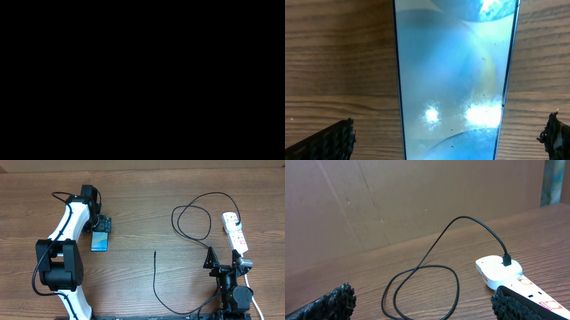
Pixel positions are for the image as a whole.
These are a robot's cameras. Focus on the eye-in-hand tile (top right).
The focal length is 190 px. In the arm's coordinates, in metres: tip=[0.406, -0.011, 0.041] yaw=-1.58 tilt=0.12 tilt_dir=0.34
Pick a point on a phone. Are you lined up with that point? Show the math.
Phone: at (452, 64)
Going straight down, the gripper lands at: (445, 94)
Gap right in the image ~ 0.004 m
Gap up in the image ~ 0.023 m
Image right, in the arm's axes = (cos(yaw), sin(yaw)) = (cos(-1.58), sin(-1.58)) = (-0.009, -1.000)
Image up, in the arm's axes = (-sin(yaw), cos(yaw)) = (1.000, -0.009)
Move = gap right * image right + gap up * image up = 0.004 * (-0.009, -1.000) + 0.023 * (1.000, -0.009) = (0.023, -0.004) m
New position = tip + move = (0.406, -0.011) + (0.023, -0.004) = (0.429, -0.015) m
Distance to move = sqrt(0.023**2 + (-0.004)**2) = 0.023 m
Lined up (within 0.02 m)? 0.023 >= 0.02, so no
